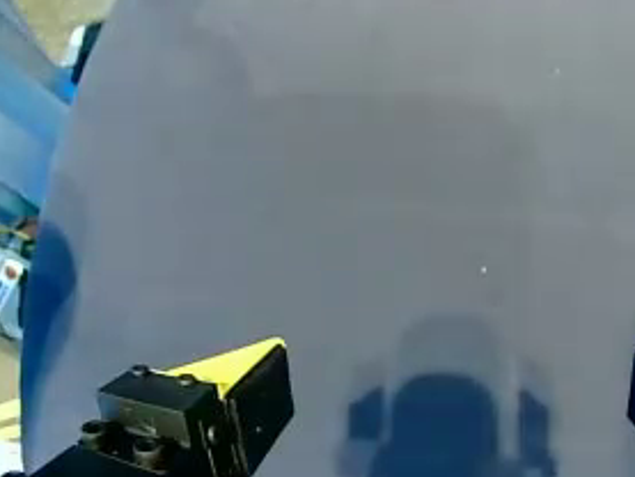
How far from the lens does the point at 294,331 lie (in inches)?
12.87

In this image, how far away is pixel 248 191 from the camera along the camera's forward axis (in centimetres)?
35.9

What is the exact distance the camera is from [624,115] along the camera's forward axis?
0.29 meters

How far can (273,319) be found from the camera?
13.10 inches

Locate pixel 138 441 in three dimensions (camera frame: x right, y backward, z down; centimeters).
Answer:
(-3.5, -7.9, 3.7)

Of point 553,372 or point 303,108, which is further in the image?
point 303,108

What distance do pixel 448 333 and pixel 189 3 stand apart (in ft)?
1.25

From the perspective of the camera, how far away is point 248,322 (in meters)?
0.34

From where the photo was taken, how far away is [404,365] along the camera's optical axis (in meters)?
0.30

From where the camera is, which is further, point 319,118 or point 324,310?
point 319,118

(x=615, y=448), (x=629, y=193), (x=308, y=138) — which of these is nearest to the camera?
(x=615, y=448)

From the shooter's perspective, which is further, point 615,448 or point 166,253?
point 166,253

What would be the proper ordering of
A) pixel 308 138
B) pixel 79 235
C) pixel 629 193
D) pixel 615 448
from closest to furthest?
pixel 615 448 < pixel 629 193 < pixel 308 138 < pixel 79 235

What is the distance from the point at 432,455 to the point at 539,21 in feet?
1.10

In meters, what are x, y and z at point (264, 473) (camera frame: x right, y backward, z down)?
(-0.047, -0.312, 0.163)

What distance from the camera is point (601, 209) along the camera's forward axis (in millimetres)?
285

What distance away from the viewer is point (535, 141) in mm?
309

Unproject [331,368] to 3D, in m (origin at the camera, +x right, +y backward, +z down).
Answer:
(0.006, -0.315, 0.086)

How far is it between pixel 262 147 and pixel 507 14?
0.734 ft

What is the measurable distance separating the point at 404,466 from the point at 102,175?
13.23 inches

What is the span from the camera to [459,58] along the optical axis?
1.112 ft

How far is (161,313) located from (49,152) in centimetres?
51.2

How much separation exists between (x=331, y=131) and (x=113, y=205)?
0.20m
